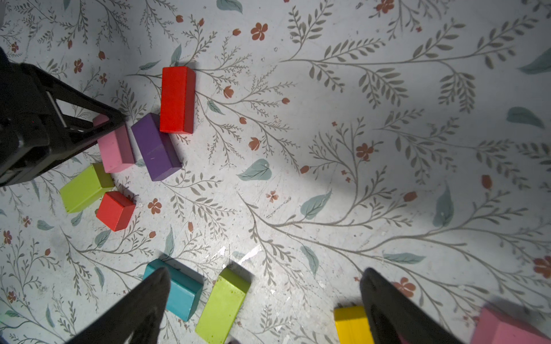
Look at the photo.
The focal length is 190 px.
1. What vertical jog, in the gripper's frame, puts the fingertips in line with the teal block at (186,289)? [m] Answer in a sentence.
In the gripper frame, the vertical correction needed to align with the teal block at (186,289) is 0.093 metres down.
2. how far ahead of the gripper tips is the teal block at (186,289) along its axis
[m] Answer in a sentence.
The along-axis distance from the fingertips to the teal block at (186,289) works out to 0.055 metres.
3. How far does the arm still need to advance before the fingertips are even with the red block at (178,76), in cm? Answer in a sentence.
The along-axis distance from the fingertips to the red block at (178,76) works out to 14.3 centimetres.
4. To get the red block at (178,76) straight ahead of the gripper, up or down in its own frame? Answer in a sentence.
In the end effector's frame, pointing straight at the red block at (178,76) requires the gripper to move up.
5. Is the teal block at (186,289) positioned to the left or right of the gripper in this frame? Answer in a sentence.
Relative to the gripper, the teal block at (186,289) is on the left.
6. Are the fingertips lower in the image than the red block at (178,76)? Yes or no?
Yes.
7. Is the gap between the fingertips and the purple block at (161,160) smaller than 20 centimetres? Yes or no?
Yes.
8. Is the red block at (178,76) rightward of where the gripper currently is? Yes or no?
No.
